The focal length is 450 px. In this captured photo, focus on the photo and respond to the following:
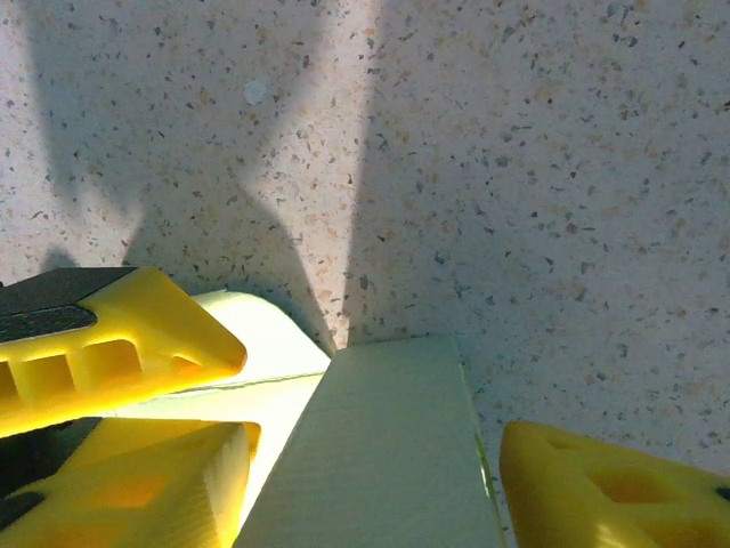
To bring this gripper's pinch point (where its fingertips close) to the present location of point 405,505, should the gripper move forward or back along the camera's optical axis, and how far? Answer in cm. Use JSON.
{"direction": "back", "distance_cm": 2.0}

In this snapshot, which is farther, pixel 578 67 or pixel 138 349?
pixel 578 67

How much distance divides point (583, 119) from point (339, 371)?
0.102 metres

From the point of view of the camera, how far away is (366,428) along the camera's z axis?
0.319 ft

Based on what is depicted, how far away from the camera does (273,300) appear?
16.0 cm

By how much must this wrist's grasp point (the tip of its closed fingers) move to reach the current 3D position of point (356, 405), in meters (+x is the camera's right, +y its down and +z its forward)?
(-0.004, -0.004, 0.015)

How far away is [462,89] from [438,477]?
0.108 meters

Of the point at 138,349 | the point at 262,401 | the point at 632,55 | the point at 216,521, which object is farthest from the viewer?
the point at 262,401

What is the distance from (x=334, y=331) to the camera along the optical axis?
0.158 metres

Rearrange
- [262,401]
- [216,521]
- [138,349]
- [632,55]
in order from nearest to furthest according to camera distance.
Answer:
[216,521] < [138,349] < [632,55] < [262,401]

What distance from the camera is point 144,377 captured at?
4.07 inches

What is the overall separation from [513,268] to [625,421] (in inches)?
2.43

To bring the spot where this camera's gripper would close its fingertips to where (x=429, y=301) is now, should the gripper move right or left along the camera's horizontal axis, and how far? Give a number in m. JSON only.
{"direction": "right", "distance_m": 0.019}

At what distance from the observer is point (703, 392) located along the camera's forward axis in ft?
0.446

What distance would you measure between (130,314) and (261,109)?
8.3 cm

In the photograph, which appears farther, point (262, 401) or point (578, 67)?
point (262, 401)

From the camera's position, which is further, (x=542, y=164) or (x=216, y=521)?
(x=542, y=164)

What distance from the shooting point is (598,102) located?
12.6 cm

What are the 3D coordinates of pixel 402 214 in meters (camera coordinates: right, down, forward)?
(0.011, -0.021, 0.145)

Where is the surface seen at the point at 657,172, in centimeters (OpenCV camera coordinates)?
(8.3, -3.0, 12.7)

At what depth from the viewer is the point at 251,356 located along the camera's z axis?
0.162 metres

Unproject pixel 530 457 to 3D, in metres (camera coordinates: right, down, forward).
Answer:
(0.028, 0.031, 0.076)

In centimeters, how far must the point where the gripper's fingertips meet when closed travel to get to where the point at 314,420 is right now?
1.8

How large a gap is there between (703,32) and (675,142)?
28mm

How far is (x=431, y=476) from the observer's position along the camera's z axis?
7.8 cm

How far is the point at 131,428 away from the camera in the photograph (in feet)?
0.469

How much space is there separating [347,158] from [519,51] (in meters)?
0.059
